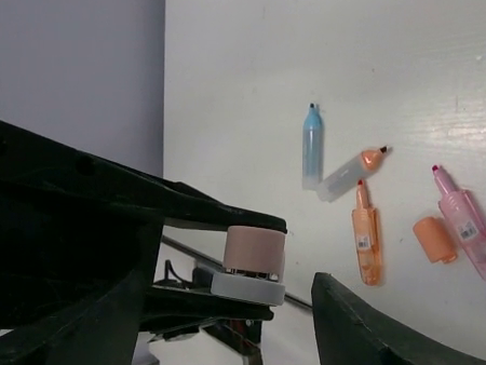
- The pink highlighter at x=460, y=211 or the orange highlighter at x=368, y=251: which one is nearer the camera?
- The pink highlighter.
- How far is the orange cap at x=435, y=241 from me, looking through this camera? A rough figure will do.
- 38 centimetres.
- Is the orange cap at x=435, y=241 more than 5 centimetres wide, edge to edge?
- No.
